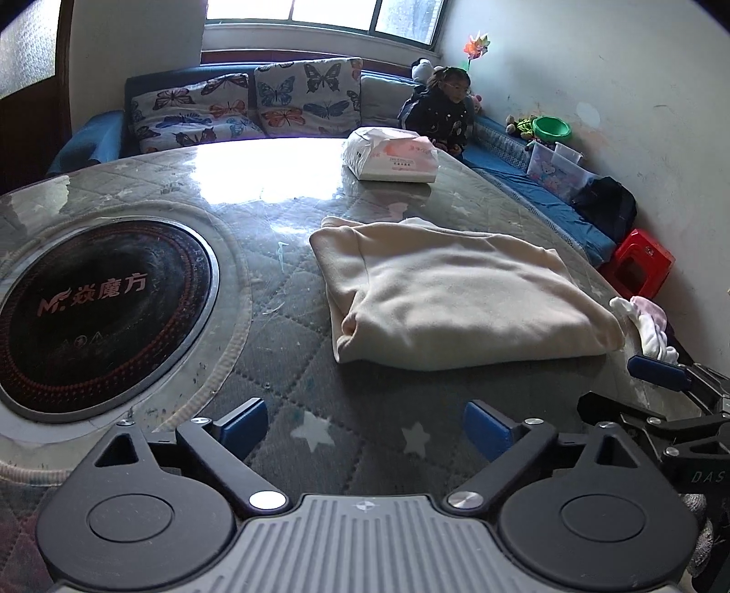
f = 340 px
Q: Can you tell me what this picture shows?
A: A cream piece of clothing or cloth lies on a table with a quilted-pattern covering, with a blue sofa and a person in the background.
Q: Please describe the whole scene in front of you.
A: I'm looking across a table with a round black cooktop on the left, a cream cloth item in the middle and a white and pink soft package behind it. Beyond the table, a person in dark clothes is by a blue corner sofa with butterfly-patterned cushions under a window. Along the right-hand wall there are a clear plastic bin, a black bag and a red stool.
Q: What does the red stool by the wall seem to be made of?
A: It seems to be made of plastic.
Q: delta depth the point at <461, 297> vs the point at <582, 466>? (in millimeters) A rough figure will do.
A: Around 190 millimetres
